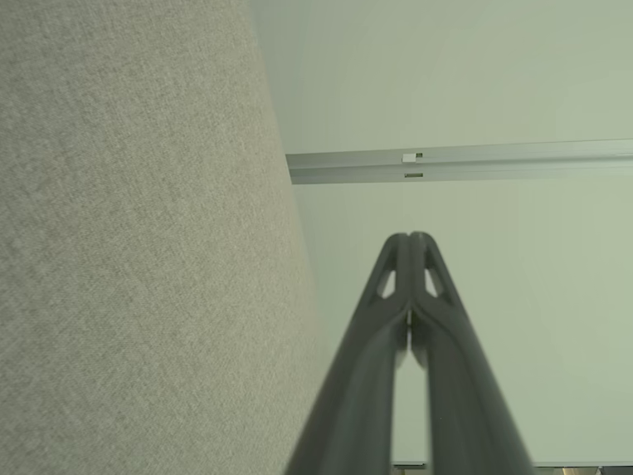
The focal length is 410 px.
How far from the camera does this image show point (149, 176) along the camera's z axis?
8.64 inches

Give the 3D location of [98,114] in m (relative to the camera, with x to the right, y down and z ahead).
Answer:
(-0.090, -0.052, 0.188)

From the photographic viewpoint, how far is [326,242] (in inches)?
34.05

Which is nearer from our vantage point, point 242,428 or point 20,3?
point 20,3

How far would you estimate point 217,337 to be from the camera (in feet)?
0.905

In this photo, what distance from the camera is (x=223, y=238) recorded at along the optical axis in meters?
0.287

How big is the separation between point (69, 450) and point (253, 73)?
0.277 metres

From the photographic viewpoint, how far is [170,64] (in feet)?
0.772

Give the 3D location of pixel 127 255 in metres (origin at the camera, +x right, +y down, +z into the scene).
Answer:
(-0.084, 0.008, 0.205)

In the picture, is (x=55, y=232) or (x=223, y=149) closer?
(x=55, y=232)

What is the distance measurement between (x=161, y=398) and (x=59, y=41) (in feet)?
0.549

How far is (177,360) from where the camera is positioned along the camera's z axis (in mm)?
238

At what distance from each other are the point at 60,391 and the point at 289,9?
2.027ft

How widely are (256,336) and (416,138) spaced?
49.8 cm

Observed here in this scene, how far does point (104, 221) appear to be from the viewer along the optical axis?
0.631ft

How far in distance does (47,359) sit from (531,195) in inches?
28.59

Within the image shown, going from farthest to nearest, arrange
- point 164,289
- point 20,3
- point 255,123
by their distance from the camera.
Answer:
point 255,123, point 164,289, point 20,3

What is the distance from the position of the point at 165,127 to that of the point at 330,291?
2.368ft

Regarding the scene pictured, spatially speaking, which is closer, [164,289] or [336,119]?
[164,289]

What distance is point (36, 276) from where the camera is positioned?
16.4cm

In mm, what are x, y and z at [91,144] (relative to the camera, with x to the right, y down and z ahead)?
(-91, -39, 186)

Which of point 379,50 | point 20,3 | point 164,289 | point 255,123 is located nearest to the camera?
point 20,3

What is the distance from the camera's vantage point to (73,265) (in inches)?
7.00
